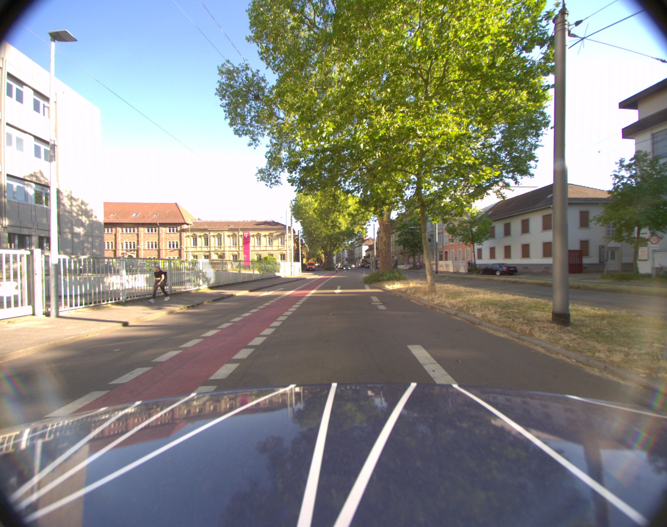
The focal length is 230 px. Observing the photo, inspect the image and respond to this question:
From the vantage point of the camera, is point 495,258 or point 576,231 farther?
point 495,258

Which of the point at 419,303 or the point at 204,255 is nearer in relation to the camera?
the point at 419,303

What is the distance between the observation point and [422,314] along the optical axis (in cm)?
738

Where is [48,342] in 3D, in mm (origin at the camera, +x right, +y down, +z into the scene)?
(-6691, 1789, 5478)

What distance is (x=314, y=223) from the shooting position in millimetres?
57064

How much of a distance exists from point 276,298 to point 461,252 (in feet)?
138

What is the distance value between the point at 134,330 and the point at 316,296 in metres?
7.47

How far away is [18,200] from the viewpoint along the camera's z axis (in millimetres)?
22029

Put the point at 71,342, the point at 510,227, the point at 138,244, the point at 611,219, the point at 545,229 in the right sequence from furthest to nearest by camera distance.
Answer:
1. the point at 138,244
2. the point at 510,227
3. the point at 545,229
4. the point at 611,219
5. the point at 71,342

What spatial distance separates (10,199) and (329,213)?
2914 cm

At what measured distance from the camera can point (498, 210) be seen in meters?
37.4

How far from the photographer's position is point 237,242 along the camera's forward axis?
60303 mm

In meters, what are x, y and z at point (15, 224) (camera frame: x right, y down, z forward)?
(-29.15, -3.80, 21.37)

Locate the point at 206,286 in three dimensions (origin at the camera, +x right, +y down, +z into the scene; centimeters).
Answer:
(-867, 140, 1587)

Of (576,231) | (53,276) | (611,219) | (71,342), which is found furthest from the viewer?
(576,231)

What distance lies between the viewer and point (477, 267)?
111ft

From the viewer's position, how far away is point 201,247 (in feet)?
176

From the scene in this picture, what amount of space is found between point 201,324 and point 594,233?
3862 cm

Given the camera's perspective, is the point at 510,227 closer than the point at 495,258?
Yes

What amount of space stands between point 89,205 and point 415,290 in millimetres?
39067

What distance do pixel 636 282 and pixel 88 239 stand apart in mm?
52370

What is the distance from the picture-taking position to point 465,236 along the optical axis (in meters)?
33.1

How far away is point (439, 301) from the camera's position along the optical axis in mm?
8563
